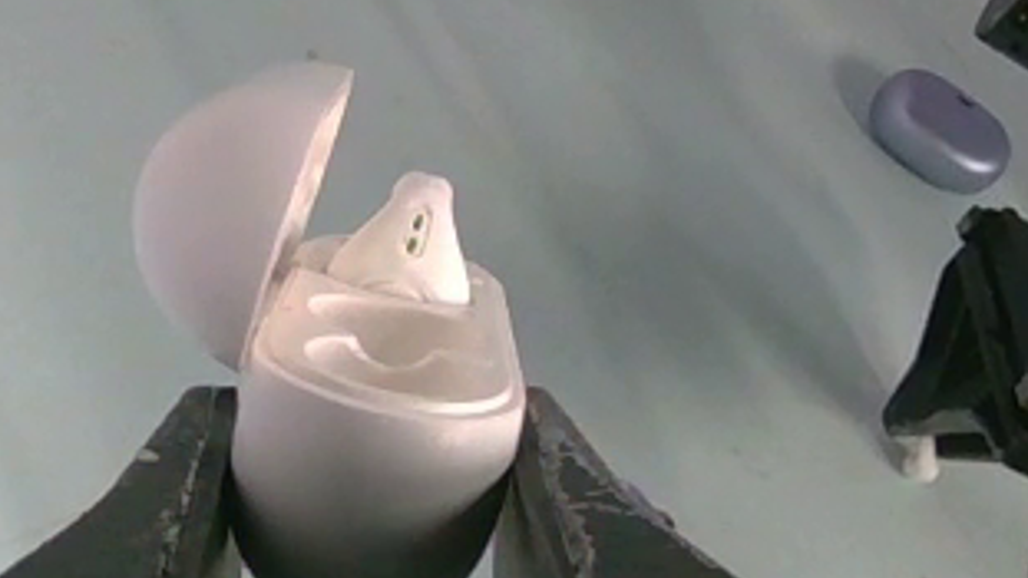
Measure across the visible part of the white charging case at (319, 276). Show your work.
True size ≈ 4.3 cm
Opposite edges: (248, 84), (423, 555)
Size in pixels = sqrt((423 - 248)^2 + (555 - 84)^2) = 502 px
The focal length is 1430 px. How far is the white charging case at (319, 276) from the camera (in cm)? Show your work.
Distance = focal length * true size / size in pixels = 1430 * 4.3 / 502 = 12.2 cm
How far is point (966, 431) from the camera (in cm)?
46.2
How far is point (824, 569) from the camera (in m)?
0.492
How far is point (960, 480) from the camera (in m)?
0.538
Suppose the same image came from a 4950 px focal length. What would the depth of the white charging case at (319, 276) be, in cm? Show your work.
Distance = focal length * true size / size in pixels = 4950 * 4.3 / 502 = 42.4 cm
